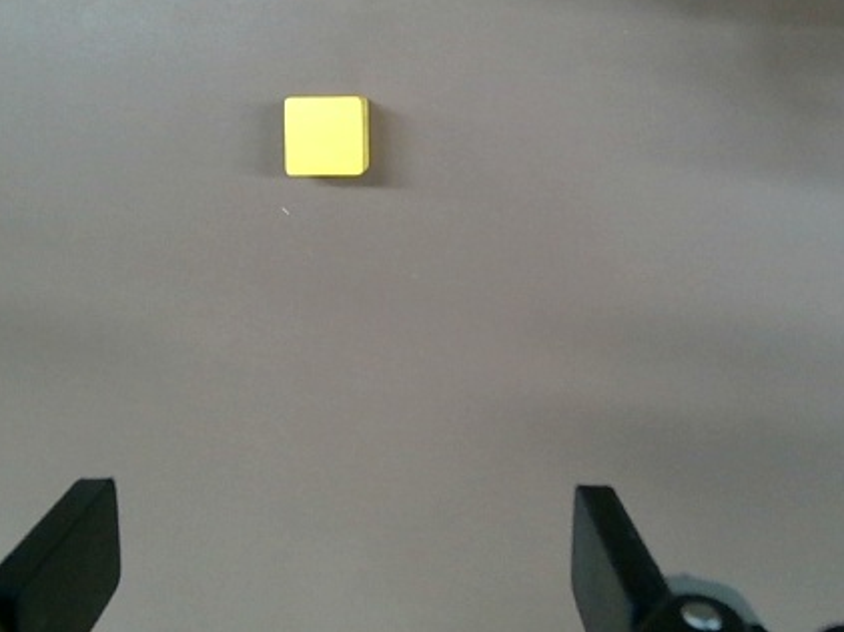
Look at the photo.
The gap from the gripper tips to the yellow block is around 34.7 cm.
